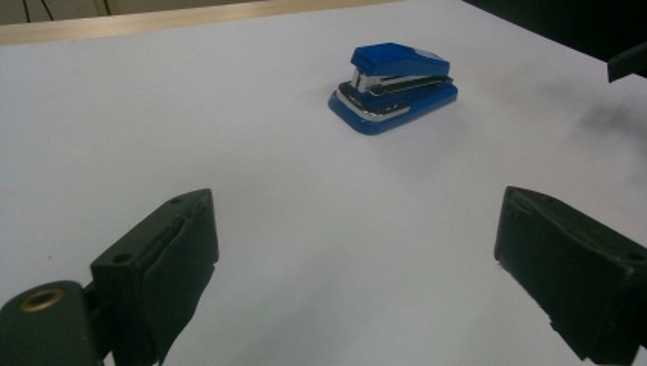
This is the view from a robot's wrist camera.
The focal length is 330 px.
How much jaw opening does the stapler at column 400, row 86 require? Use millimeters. 67 mm wide.
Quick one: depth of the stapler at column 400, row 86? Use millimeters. 280 mm, roughly.
